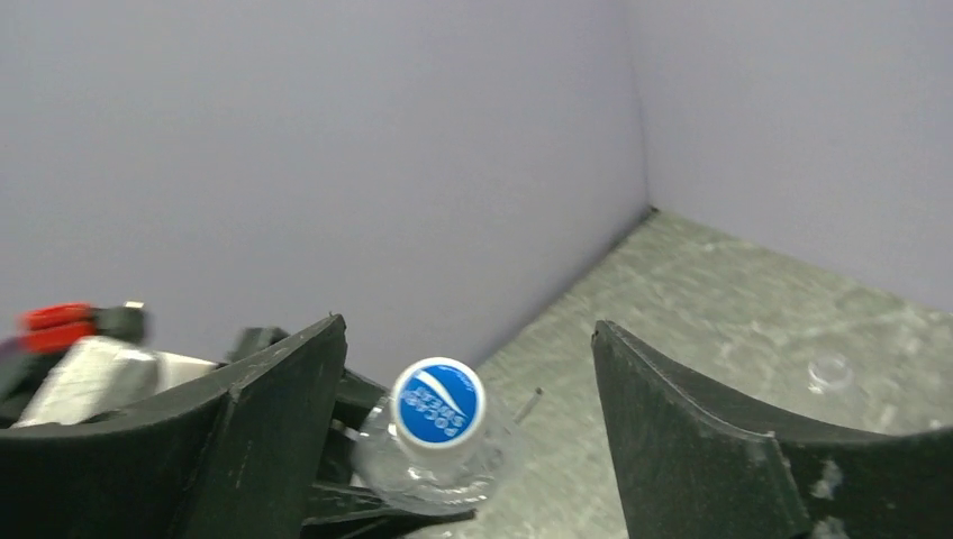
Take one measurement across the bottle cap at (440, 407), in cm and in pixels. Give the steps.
True span ≈ 2.9 cm
Endpoints: (392, 411), (485, 404)
Span in the image = √((485 − 392)² + (411 − 404)²) = 93 px
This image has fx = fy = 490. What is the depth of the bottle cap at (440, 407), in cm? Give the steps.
Depth = focal length × true span / span in the image = 490 × 2.9 / 93 = 15.3 cm
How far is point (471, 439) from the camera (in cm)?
14.8
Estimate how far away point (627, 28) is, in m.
0.77
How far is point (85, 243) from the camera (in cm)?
46.9
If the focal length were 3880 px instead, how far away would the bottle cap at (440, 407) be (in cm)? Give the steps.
Depth = focal length × true span / span in the image = 3880 × 2.9 / 93 = 121.0 cm
